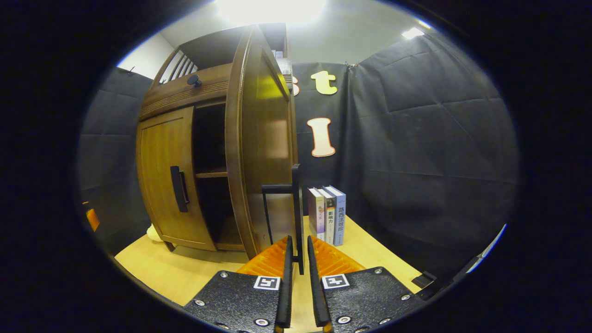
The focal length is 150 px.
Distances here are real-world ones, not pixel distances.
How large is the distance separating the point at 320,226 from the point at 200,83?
0.708m

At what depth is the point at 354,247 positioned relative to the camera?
47.0 cm

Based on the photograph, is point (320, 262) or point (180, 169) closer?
point (320, 262)

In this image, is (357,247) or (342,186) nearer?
(357,247)

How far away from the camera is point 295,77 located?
99.8 cm

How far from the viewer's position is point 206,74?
0.299m

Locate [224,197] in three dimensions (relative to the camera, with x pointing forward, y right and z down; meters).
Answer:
(0.711, -0.388, 0.167)

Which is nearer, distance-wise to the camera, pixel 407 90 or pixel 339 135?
pixel 407 90

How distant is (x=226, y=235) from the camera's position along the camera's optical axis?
1.575 ft

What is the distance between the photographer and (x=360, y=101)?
0.864 meters

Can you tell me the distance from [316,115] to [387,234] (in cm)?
100.6

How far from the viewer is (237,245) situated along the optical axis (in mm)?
411

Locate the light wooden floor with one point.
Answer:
[194,273]

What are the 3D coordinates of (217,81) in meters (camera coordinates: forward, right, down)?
(0.309, -0.229, -0.291)

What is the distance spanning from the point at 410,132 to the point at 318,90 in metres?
0.770

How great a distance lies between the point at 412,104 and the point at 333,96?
0.646 metres

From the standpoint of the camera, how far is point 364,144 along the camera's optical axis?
84.9 cm

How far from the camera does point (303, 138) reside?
3.421ft
